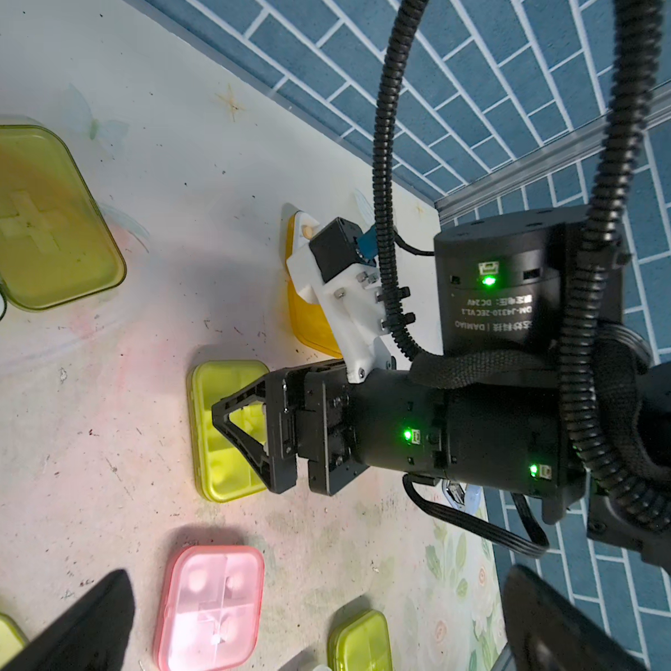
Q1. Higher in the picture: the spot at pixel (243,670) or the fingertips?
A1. The fingertips are higher in the picture.

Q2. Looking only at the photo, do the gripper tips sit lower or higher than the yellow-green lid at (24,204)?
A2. In the photo, the gripper tips appear lower than the yellow-green lid at (24,204).

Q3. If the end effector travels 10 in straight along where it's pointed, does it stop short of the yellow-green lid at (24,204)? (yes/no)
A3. no

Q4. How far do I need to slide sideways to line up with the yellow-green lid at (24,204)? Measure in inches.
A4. 7 in left, roughly.

